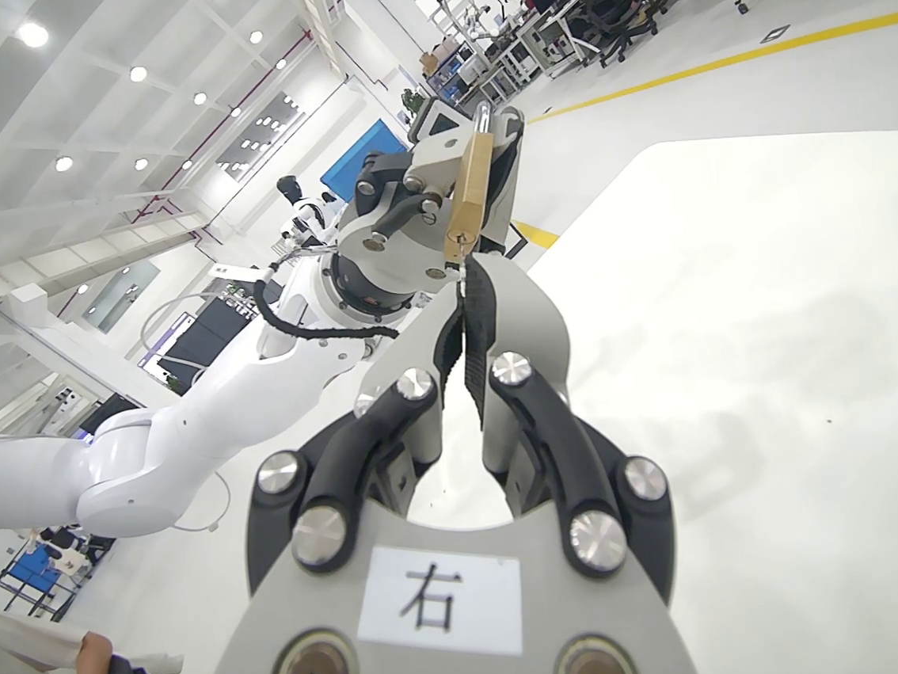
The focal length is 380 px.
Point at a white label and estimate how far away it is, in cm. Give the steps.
Location: (421, 598)
Endpoints: (365, 593), (521, 608)
Size in pixels = √((521 − 365)² + (608 − 593)²) = 157 px
Actual size ≈ 2.2 cm
Depth = focal length × actual size / size in pixels = 380 × 2.2 / 157 = 5.3 cm
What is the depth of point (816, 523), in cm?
17.0
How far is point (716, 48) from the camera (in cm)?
227.1
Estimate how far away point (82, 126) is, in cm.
369.8
